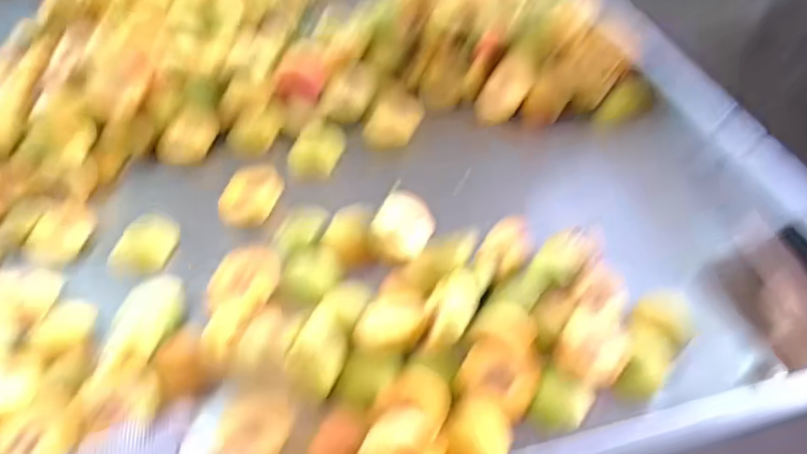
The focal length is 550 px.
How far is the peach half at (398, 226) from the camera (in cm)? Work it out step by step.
Edges: (420, 198), (383, 259)
Real size ~ 7.7 cm
Apparent size = sqrt((420 - 383)**2 + (259 - 198)**2) = 71 px
Depth = focal length * real size / apparent size = 550 * 7.7 / 71 = 59.6 cm
